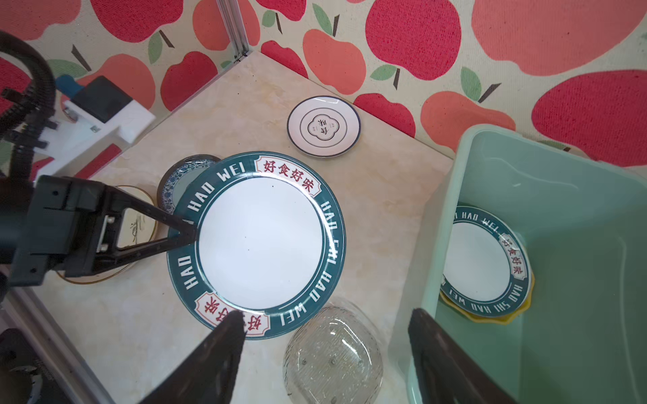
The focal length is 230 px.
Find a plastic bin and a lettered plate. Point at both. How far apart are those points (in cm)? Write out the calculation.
Plastic bin: at (569, 354), depth ≈ 31.5 cm
Lettered plate: at (486, 283), depth ≈ 40.1 cm
Difference across the image ≈ 8.1 cm
Depth difference = 40.1 - 31.5 = 8.6 cm
Straight-line distance = √(difference across the image² + depth difference²) = √(8.1² + 8.6²) = 11.8 cm
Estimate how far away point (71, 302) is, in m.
0.399
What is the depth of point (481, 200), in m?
0.436
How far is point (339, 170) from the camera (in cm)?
52.0
